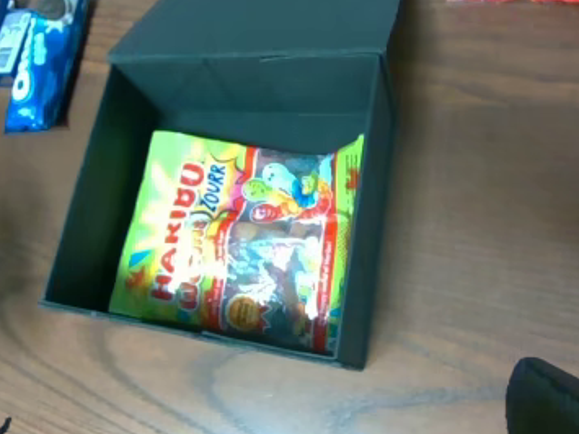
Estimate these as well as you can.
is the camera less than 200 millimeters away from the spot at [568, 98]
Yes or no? no
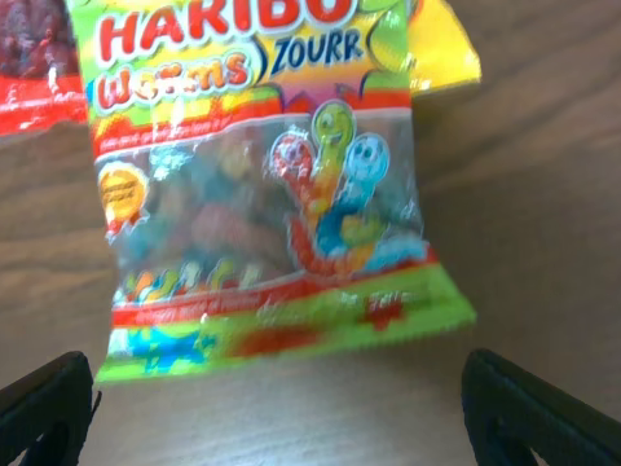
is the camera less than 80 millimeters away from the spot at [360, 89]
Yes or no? no
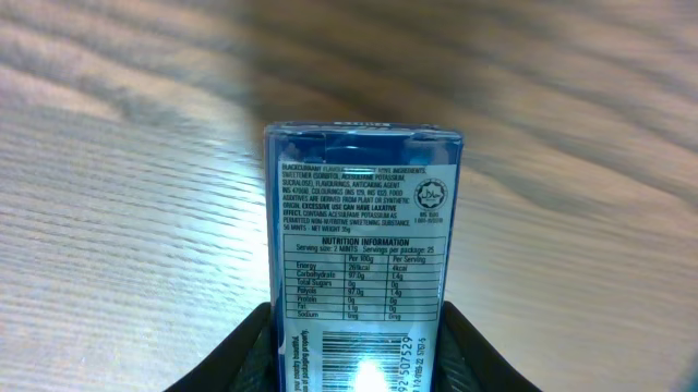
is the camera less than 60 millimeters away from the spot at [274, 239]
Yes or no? no
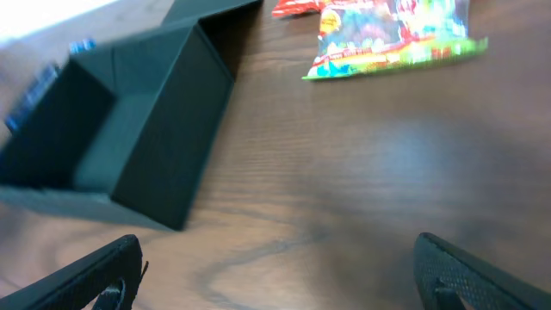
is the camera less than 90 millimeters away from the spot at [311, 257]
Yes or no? no
